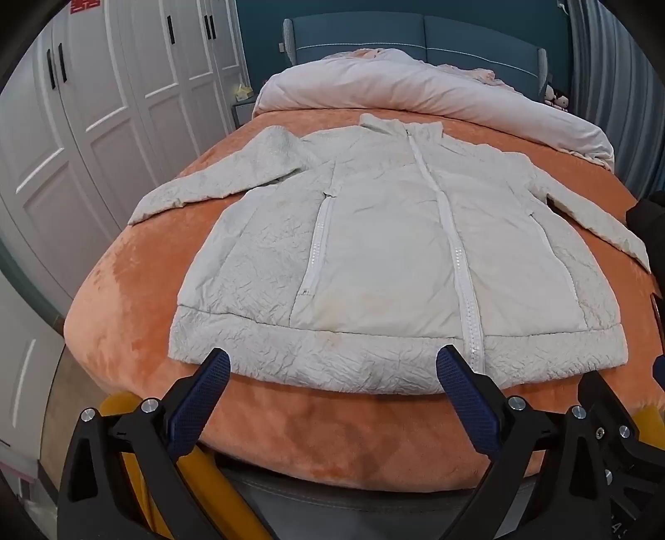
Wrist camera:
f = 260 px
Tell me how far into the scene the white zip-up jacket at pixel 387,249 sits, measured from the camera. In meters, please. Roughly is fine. 0.25
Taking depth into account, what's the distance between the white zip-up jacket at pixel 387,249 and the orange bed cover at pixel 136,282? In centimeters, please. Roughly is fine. 36
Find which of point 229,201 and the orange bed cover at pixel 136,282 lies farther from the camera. point 229,201
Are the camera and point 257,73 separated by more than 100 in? No
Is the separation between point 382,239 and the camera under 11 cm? No
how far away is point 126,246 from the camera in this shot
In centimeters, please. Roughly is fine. 37
